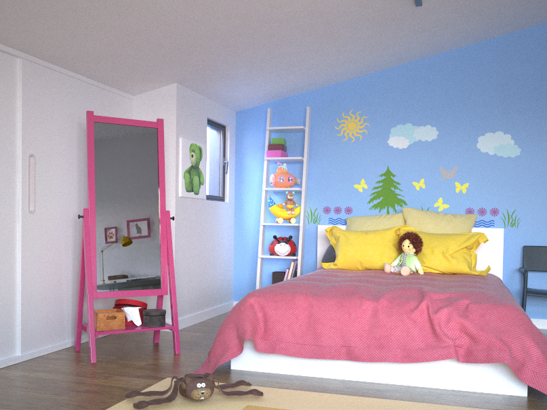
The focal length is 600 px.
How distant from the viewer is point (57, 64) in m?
3.73

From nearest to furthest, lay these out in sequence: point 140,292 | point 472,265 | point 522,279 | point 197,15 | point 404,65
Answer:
point 197,15
point 140,292
point 472,265
point 522,279
point 404,65

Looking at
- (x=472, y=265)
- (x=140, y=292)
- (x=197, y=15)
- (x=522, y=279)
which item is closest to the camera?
(x=197, y=15)

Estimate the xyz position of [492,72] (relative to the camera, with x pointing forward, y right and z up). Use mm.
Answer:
(4982, 1799, 1083)

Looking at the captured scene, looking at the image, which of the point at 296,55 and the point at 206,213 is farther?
the point at 206,213

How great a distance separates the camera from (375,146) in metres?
5.25

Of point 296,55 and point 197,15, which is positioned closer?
point 197,15

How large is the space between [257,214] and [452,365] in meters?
2.89

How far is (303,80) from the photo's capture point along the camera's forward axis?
201 inches

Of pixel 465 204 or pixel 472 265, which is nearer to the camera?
pixel 472 265

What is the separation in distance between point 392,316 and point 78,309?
6.31 ft

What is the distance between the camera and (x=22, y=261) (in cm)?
345

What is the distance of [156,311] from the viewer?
3.69 meters

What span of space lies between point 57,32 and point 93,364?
184cm

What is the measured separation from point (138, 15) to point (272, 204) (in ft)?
7.45

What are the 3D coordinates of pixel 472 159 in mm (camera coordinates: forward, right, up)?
(5004, 1658, 376)

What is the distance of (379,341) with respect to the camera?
3013 mm

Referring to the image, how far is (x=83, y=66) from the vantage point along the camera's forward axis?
3.83 meters

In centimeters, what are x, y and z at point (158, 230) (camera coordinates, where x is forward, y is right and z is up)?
(385, -74, -16)

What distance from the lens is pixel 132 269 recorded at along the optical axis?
12.2ft

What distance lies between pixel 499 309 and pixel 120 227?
224 cm

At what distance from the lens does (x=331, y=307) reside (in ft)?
10.4

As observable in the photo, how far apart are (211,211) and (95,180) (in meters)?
1.56
